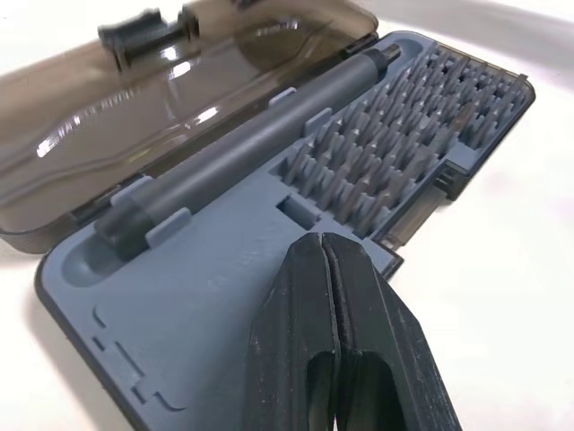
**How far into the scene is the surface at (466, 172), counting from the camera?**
5.4 in.

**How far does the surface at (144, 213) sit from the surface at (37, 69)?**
4.6 in.

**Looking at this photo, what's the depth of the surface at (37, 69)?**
6.9 in.

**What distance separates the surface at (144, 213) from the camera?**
4.8 in.

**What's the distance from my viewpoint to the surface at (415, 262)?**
4.7 in.

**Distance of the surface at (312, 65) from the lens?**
7.2 in.

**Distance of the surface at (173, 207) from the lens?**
5.0 in.

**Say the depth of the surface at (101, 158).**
5.4 in.

